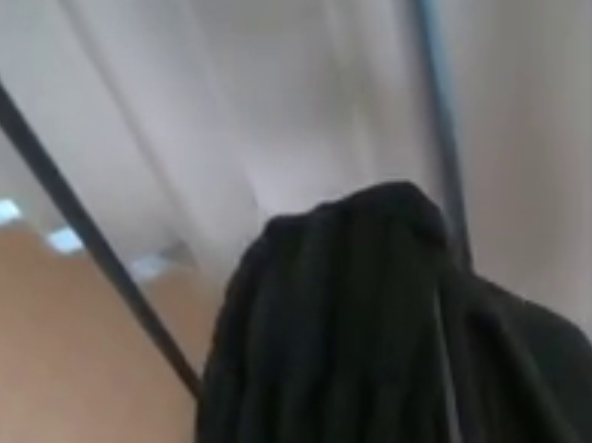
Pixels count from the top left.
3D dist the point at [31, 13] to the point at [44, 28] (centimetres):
2.4
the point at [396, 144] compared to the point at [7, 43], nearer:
point at [396, 144]
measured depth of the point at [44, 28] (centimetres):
117.0
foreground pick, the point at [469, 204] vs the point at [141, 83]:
point at [469, 204]
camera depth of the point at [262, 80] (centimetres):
105.1
